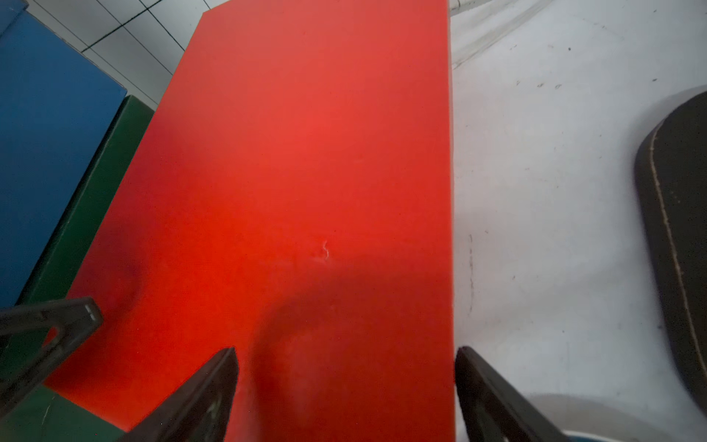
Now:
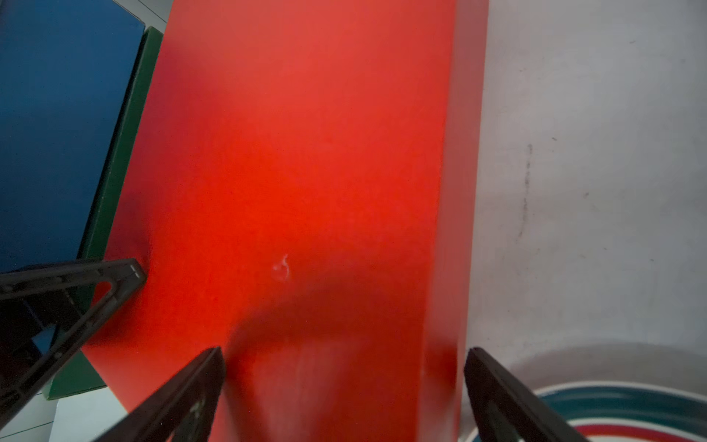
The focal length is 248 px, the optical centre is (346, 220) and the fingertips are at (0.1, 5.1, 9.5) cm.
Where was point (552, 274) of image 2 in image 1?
[500, 345]
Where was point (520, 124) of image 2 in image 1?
[461, 218]
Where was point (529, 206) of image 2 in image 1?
[474, 285]
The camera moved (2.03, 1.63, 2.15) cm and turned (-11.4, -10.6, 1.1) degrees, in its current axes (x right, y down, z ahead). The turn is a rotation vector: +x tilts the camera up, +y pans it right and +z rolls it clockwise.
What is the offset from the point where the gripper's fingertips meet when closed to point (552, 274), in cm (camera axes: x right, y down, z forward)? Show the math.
Same point in image 1: (500, 345)
Lens distortion: small, but non-square pixels can throw off triangulation
Estimated depth ~ 14.0 cm
Right of the camera ~ 11.7 cm
Down from the camera ~ 2.9 cm
Offset = (right, down, depth) - fingertips = (11.7, 2.9, 14.0) - (0.1, 5.1, 9.5) = (11.6, -2.2, 4.5) cm
Would closing now pinch that exact spot? no
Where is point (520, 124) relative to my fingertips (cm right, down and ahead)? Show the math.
Same point in image 1: (461, 218)
Lens distortion: small, but non-square pixels can throw off triangulation
Estimated depth ~ 16.6 cm
Right of the camera ~ 11.7 cm
Down from the camera ~ -6.0 cm
Offset = (right, down, depth) - fingertips = (11.7, -6.0, 16.6) - (0.1, 5.1, 9.5) = (11.6, -11.1, 7.1) cm
Would closing now pinch that exact spot? no
